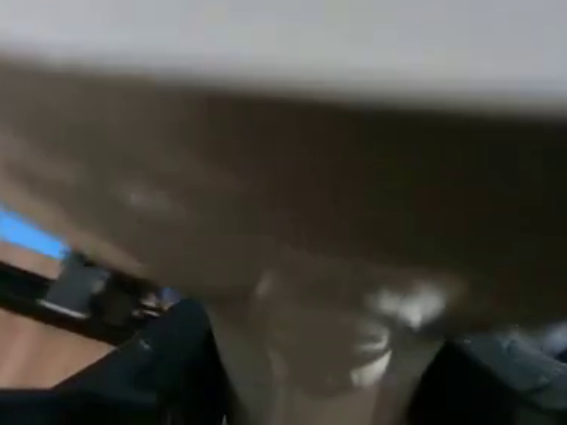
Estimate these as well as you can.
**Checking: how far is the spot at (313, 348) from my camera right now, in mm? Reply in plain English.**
Measured from the camera, the spot at (313, 348) is 64 mm away.

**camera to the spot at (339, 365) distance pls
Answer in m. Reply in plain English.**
The camera sees the spot at (339, 365) at a depth of 0.065 m.

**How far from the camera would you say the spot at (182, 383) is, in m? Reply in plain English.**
The spot at (182, 383) is at a depth of 0.060 m.

